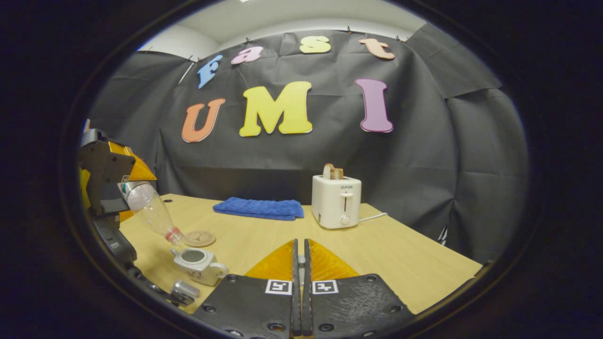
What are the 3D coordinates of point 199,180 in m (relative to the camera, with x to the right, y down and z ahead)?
(-0.566, -0.023, 0.755)

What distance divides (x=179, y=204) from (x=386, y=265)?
2.893 ft

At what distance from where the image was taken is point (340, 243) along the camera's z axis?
35.8 centimetres

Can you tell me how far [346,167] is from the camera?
660 millimetres

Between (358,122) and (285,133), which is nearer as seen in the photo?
(358,122)

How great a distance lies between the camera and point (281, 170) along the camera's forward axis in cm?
70.3

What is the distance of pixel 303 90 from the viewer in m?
0.625

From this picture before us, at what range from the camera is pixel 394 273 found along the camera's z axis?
0.202 m

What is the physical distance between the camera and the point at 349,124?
23.89 inches

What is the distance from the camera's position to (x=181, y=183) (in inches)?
30.54

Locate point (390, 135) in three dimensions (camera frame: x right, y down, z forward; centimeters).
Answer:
(40.5, -24.3, 57.4)

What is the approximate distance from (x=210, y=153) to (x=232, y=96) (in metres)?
0.399

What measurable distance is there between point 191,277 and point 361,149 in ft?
2.400

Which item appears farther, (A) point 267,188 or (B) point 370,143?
(A) point 267,188

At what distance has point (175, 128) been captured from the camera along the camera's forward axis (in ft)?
2.251

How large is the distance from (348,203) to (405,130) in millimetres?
490

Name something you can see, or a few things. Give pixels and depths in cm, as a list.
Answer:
- folded blue towel [258,208]: 62.4 cm
- cream plastic toaster [336,201]: 43.5 cm

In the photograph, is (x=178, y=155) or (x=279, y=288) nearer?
(x=279, y=288)
